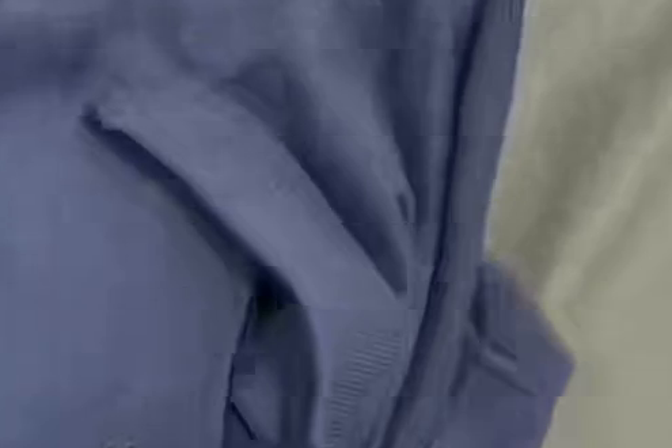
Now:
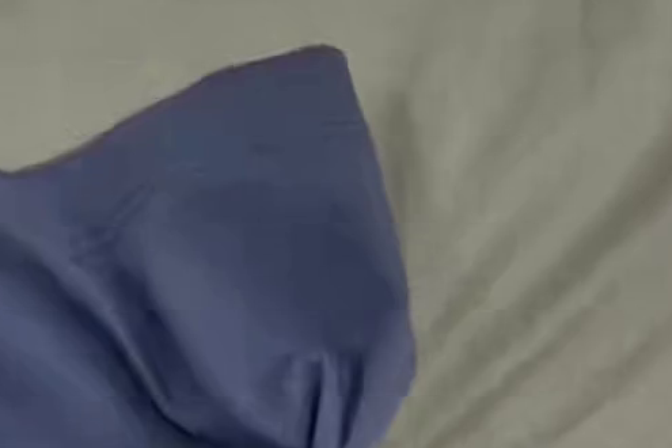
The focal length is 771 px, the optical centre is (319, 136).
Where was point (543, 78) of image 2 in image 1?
out of view
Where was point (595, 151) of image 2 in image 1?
out of view
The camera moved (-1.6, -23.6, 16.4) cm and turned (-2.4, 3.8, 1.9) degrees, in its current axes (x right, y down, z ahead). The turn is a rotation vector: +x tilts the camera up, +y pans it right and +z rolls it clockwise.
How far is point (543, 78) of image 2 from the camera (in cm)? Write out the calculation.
Same point in image 1: out of view, so can't triangulate
Depth: about 14.7 cm
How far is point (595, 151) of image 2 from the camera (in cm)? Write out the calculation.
Same point in image 1: out of view, so can't triangulate
Depth: about 14.0 cm
